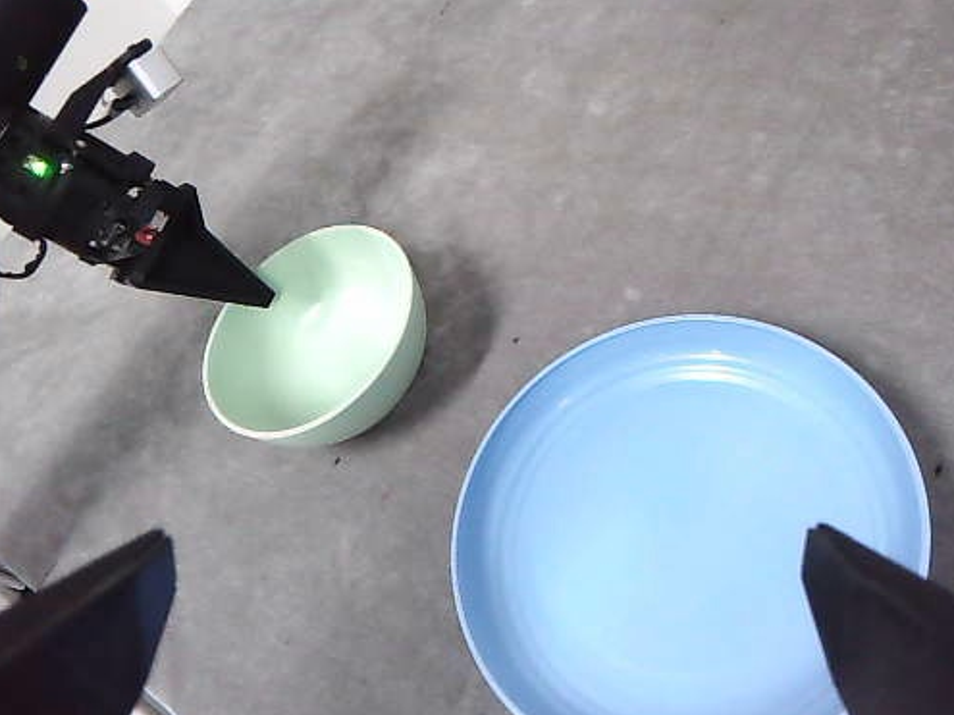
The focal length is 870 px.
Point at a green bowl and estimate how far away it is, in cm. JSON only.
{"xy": [322, 340], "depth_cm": 52.9}
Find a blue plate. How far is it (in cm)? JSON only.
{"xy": [687, 544], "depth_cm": 37.4}
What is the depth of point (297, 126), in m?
0.671
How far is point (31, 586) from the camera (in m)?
0.540
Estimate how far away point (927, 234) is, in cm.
40.3
